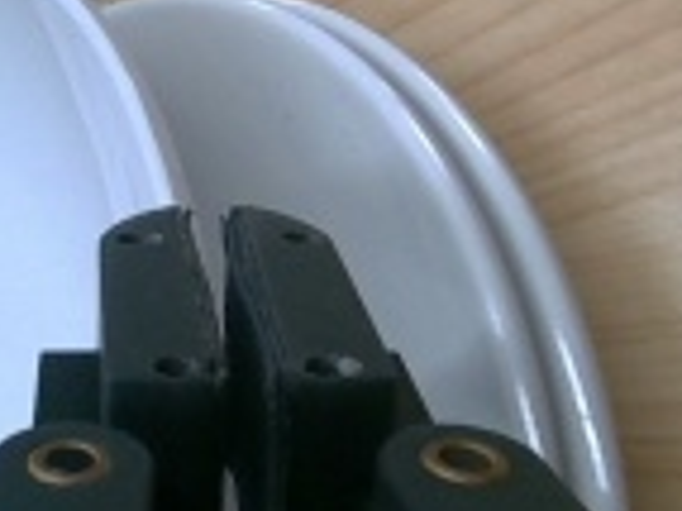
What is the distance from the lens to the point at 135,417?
0.075 metres

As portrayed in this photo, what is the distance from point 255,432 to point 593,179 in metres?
0.070

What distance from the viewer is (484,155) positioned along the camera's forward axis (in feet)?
0.442

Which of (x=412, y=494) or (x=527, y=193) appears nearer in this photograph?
(x=412, y=494)

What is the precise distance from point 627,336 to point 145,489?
0.229 feet

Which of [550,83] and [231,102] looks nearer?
[550,83]

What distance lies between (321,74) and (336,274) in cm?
7.6

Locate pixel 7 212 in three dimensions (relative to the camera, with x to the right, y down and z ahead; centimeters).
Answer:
(-6.2, -0.8, 18.7)

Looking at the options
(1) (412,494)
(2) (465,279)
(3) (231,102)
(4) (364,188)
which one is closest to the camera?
(1) (412,494)

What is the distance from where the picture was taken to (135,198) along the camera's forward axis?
117 millimetres

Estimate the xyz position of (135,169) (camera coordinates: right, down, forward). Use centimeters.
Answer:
(-2.3, -1.0, 11.3)

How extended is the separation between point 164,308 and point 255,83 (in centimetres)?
9.2

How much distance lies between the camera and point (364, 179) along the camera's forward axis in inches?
5.74

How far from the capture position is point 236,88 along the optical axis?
172mm

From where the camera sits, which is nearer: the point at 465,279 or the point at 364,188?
the point at 465,279

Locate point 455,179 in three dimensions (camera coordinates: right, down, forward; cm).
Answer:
(1.3, -0.9, 12.9)

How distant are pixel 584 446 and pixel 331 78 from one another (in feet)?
0.224

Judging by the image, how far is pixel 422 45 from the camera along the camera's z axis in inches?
6.43

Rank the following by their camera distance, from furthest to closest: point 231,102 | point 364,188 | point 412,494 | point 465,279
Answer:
point 231,102 > point 364,188 > point 465,279 > point 412,494

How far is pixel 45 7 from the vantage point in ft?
0.480

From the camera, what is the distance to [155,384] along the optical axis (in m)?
0.075

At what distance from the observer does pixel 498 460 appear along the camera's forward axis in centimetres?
7.4
